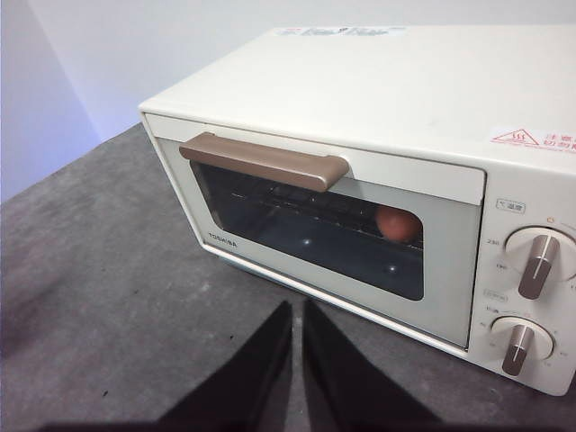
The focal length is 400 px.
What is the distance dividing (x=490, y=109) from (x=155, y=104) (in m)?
0.26

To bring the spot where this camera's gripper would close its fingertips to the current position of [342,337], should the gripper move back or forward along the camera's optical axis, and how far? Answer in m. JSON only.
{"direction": "back", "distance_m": 0.027}

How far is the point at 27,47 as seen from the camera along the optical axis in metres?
0.93

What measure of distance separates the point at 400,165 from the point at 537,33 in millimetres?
189

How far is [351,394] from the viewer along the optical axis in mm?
73

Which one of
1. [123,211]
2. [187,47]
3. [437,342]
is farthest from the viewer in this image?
[187,47]

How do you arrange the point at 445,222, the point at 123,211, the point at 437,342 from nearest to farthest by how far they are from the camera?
the point at 445,222 → the point at 437,342 → the point at 123,211

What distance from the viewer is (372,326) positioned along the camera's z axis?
1.246 feet

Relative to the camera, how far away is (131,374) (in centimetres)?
38.6

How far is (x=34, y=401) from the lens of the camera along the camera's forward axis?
0.38 m

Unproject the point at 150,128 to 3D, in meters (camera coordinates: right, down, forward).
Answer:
(-0.131, -0.079, 0.370)

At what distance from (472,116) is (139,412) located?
351 millimetres

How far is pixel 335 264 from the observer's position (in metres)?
0.36

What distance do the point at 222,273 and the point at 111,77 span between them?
2.582 ft

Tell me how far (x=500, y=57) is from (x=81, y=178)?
68.9 cm

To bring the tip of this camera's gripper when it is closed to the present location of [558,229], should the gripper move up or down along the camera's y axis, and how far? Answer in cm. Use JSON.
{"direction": "up", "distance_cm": 2.2}

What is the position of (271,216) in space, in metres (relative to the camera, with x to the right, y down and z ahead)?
(-0.027, 0.002, 0.463)

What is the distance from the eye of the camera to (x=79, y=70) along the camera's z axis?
1061 mm

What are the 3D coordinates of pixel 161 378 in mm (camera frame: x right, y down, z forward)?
(-123, 151, 376)

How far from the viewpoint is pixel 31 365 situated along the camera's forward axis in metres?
0.41

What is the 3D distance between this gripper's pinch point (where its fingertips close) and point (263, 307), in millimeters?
307

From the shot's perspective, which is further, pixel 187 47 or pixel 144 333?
pixel 187 47

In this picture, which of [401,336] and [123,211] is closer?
[401,336]

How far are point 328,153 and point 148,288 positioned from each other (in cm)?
31.3

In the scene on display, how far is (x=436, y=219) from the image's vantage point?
0.805 feet

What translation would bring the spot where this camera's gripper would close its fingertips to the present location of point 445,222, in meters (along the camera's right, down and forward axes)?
(0.088, -0.025, 0.119)

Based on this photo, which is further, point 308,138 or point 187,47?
point 187,47
